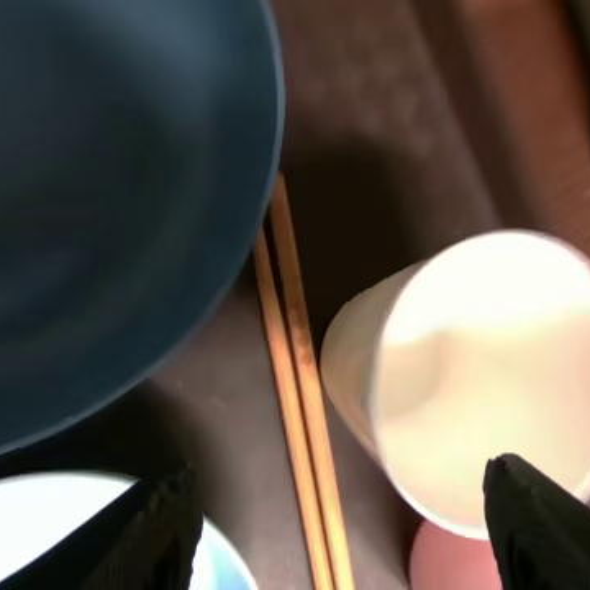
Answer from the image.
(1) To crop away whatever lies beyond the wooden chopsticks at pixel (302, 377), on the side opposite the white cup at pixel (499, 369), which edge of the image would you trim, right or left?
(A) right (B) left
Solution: B
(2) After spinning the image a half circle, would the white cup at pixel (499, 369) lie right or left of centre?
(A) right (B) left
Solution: B
